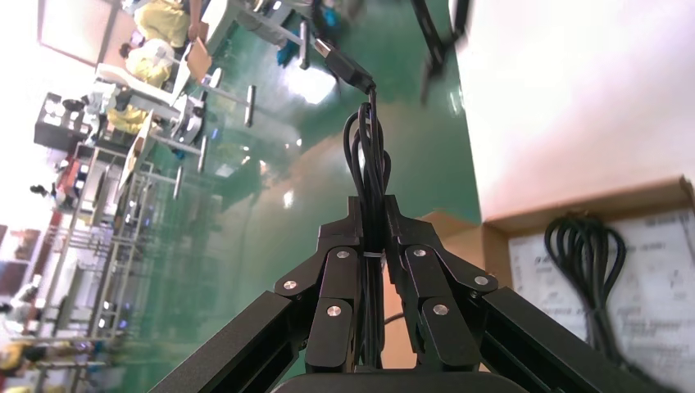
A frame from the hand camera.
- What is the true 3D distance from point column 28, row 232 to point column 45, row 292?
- 53.3 cm.
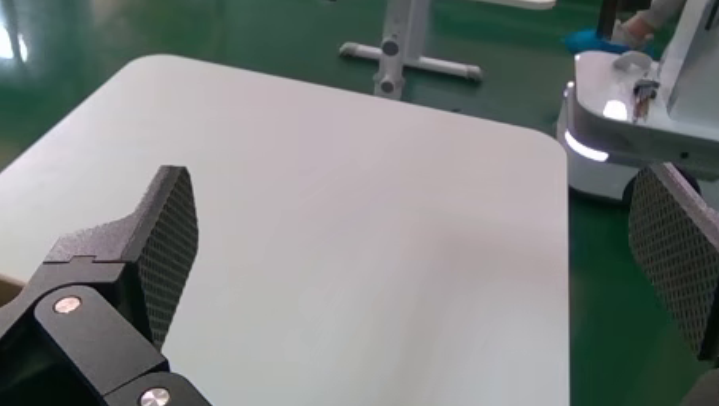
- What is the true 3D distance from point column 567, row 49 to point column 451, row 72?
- 54.5 cm.
